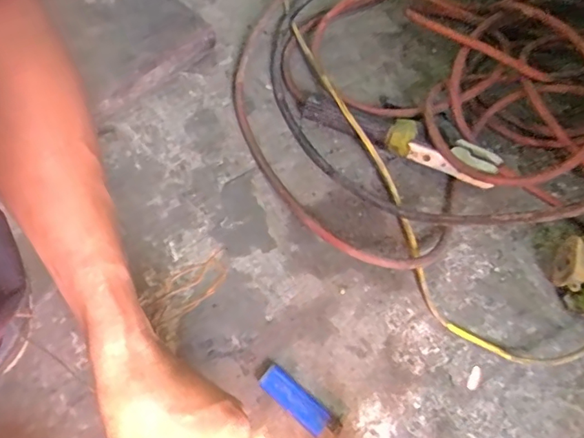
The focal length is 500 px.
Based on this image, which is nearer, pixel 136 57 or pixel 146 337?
pixel 146 337

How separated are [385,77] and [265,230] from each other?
267 mm

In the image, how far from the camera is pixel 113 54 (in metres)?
0.583

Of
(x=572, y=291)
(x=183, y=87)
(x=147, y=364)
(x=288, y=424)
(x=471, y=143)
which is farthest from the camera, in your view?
(x=183, y=87)

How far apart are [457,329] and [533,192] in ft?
0.617

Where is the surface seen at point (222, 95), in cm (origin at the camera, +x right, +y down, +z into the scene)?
(-8.6, -15.2, 60.7)

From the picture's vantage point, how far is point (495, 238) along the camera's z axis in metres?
0.539

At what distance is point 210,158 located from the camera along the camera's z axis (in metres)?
0.567

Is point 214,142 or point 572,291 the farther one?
point 214,142

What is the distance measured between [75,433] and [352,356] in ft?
0.819

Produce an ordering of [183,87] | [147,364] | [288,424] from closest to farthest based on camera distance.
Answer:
[147,364], [288,424], [183,87]

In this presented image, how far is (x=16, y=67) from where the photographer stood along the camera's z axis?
31.1cm

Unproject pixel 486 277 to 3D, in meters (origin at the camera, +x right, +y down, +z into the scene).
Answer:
(0.201, 0.060, 0.517)

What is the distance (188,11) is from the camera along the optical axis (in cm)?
62.1

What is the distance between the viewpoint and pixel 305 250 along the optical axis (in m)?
0.517

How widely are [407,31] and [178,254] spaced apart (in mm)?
439

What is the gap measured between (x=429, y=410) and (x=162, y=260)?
290 mm

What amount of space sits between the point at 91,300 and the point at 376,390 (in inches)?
10.66

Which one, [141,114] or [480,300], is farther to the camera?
[141,114]

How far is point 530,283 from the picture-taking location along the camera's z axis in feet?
1.697

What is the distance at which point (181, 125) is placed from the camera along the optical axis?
58.6 cm

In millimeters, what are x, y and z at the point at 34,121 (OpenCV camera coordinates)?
(-165, -63, 316)

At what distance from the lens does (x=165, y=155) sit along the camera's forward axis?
565 millimetres
